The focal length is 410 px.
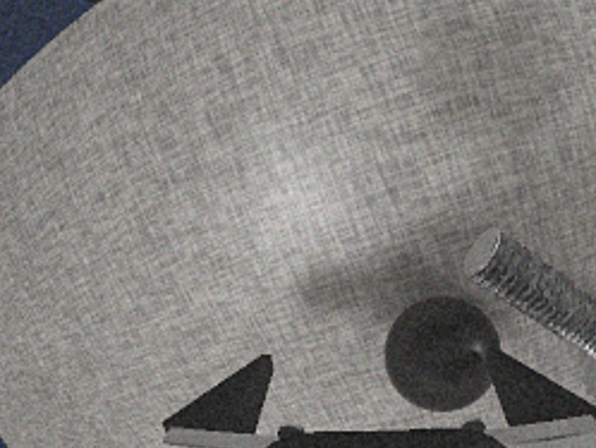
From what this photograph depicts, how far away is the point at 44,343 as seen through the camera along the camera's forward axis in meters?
0.199

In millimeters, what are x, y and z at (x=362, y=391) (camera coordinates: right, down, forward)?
(27, 73, 165)

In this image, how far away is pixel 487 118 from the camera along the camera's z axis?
0.134 metres

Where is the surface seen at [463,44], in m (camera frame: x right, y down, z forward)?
(0.058, -0.068, 0.131)

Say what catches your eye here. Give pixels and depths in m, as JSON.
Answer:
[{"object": "bolt", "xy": [590, 327], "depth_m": 0.108}, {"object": "ball", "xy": [441, 353], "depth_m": 0.114}]

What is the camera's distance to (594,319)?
109 millimetres

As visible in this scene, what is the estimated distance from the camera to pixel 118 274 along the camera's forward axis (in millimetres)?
178

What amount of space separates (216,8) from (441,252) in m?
0.132

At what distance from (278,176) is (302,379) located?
88 millimetres

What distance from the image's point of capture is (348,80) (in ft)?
0.466

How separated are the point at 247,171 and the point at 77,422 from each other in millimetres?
192

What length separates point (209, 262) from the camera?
167mm

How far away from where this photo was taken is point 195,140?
158mm

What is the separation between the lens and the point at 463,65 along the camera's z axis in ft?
0.435

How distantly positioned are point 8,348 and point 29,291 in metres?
0.057
